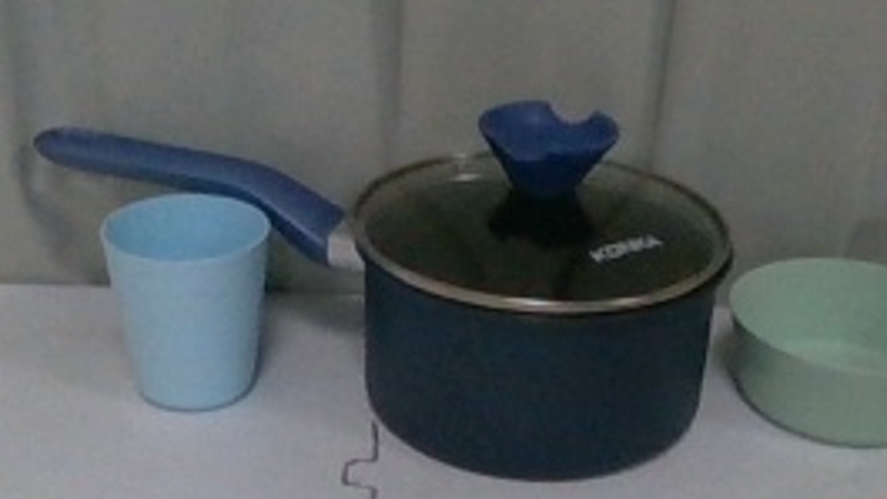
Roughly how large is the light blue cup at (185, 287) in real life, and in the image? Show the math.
True span ~ 10.3 cm
Edge pixels: (185, 195), (185, 410)
Apparent span = 410 - 195 = 215 px
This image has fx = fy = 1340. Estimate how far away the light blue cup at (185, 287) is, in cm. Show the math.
Distance = focal length * true span / apparent span = 1340 * 10.3 / 215 = 64.2 cm
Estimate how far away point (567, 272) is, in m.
0.552
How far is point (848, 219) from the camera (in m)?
0.687
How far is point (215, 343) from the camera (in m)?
0.609
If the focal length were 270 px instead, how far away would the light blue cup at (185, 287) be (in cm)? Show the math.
Distance = focal length * true span / apparent span = 270 * 10.3 / 215 = 12.9 cm
